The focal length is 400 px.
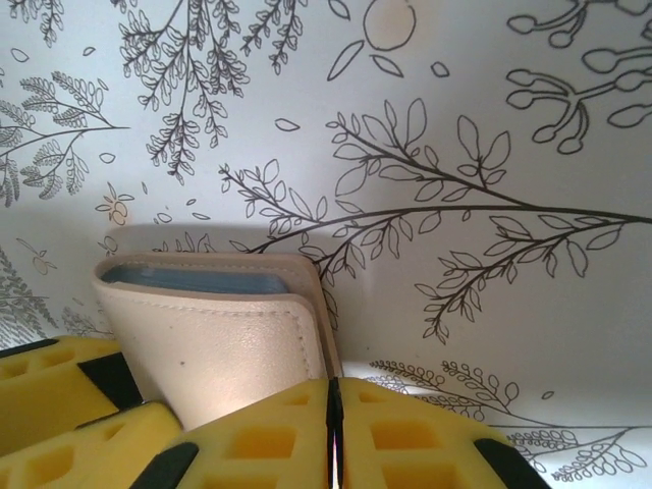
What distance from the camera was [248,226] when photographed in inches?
3.90

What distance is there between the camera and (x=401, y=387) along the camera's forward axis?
99mm

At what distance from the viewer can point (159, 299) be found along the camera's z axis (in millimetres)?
98

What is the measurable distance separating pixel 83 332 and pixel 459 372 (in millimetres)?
152

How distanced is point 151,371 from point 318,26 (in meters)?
0.100

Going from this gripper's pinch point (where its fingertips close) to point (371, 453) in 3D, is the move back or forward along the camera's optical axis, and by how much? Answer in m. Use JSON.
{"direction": "back", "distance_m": 0.034}

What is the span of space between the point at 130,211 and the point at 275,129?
5.9cm

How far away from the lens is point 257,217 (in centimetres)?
9.7

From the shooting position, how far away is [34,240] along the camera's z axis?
0.150 meters

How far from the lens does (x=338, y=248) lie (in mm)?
90

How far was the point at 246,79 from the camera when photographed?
0.271 feet

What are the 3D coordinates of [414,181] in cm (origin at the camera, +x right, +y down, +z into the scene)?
(1.6, -1.2, 7.6)

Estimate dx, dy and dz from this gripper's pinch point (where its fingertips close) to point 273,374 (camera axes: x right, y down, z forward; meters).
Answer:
(-0.015, -0.003, 0.005)

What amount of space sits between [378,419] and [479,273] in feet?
0.110

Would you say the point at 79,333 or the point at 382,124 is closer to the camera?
the point at 382,124

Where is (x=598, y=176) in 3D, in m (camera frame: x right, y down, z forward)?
(0.043, -0.011, 0.062)

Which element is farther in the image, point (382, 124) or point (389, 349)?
point (389, 349)

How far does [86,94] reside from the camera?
105 mm

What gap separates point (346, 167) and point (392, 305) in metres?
0.032

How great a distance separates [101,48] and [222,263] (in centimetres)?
6.0

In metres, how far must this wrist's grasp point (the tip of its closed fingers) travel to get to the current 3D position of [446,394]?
0.027

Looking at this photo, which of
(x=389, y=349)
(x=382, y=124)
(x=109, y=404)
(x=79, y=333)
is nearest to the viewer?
(x=382, y=124)

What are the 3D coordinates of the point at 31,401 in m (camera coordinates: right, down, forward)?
(-0.094, 0.050, 0.124)

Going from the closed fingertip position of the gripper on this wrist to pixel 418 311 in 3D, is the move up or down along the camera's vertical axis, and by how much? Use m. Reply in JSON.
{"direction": "up", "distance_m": 0.021}

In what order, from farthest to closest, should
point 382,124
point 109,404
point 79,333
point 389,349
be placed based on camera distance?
point 79,333 → point 109,404 → point 389,349 → point 382,124

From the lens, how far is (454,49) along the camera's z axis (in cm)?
6.4

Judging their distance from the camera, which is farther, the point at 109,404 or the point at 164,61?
the point at 109,404
